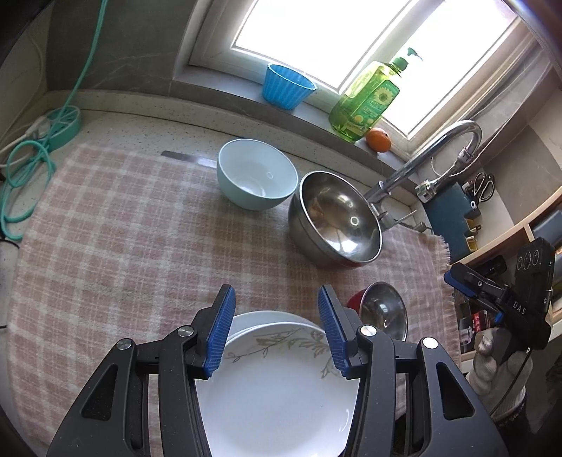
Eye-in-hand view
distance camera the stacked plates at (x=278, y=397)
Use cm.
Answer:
17.5 centimetres
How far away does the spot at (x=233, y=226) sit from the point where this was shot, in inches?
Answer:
10.7 inches
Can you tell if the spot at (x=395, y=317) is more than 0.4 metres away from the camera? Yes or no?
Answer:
no
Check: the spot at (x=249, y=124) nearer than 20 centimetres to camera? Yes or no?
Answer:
no
